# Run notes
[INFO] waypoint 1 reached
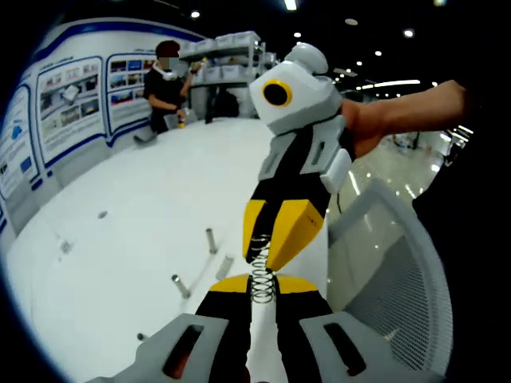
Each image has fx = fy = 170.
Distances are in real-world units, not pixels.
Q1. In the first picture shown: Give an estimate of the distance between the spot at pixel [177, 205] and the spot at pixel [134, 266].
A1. ~0.205 metres.

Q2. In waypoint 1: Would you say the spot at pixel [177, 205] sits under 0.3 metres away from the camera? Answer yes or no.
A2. No.

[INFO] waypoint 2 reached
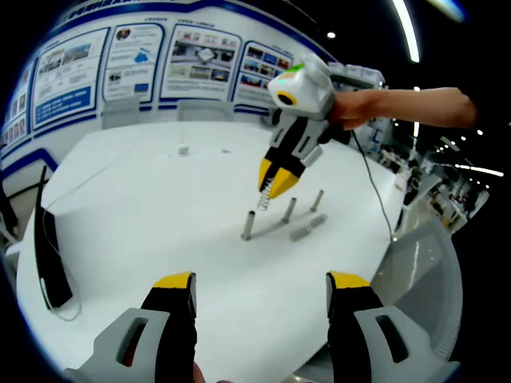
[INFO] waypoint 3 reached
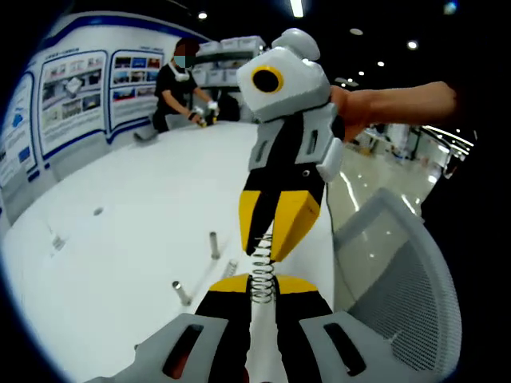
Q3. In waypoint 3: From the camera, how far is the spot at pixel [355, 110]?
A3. ~0.155 metres.

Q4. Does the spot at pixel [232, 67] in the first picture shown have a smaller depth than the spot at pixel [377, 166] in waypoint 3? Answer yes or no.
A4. Yes.

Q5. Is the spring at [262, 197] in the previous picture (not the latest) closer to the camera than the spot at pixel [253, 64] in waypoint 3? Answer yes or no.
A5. No.

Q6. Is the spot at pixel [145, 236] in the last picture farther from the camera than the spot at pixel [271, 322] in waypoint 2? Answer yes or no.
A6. Yes.

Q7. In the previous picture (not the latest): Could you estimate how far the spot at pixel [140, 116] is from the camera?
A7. ~1.519 metres.

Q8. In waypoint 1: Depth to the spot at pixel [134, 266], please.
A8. ~0.244 metres.

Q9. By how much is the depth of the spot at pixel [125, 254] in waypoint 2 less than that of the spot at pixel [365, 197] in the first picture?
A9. 0.111 metres.

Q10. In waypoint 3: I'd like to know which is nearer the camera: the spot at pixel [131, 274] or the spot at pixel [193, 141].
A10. The spot at pixel [131, 274].

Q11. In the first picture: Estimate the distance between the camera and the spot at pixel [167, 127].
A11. ~1.250 metres.

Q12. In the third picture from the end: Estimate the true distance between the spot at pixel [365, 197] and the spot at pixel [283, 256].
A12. ~0.292 metres.

